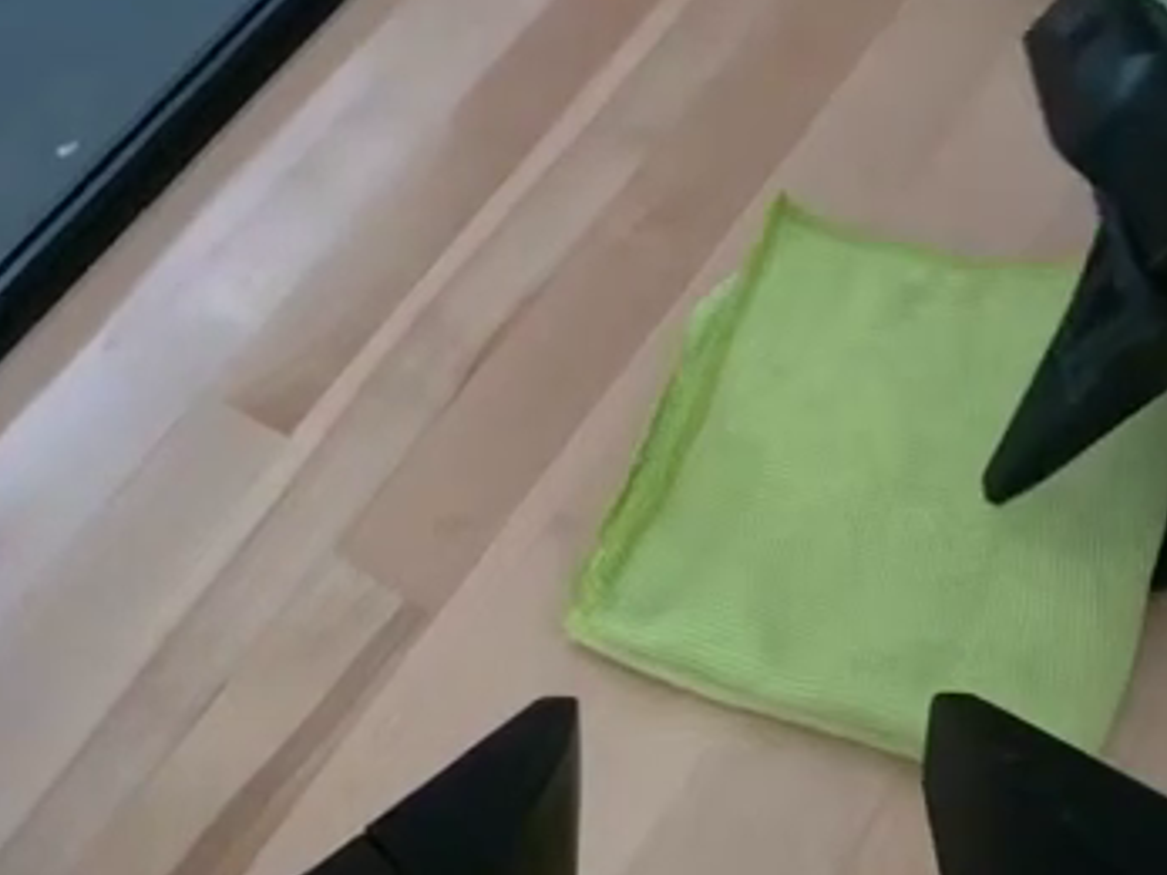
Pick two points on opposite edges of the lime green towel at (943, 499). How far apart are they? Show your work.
Real size ≈ 14.9 cm
Endpoints: (655, 414), (1152, 561)
Size in pixels = √((1152 − 655)² + (561 − 414)²) = 518 px
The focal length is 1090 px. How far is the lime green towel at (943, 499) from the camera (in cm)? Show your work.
Distance from the camera = focal length × real size / size in pixels = 1090 × 14.9 / 518 = 31.4 cm
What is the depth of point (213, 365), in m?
0.406
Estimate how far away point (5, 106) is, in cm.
212.5
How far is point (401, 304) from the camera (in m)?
0.396
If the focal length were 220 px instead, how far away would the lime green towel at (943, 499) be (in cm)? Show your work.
Distance from the camera = focal length × real size / size in pixels = 220 × 14.9 / 518 = 6.3 cm
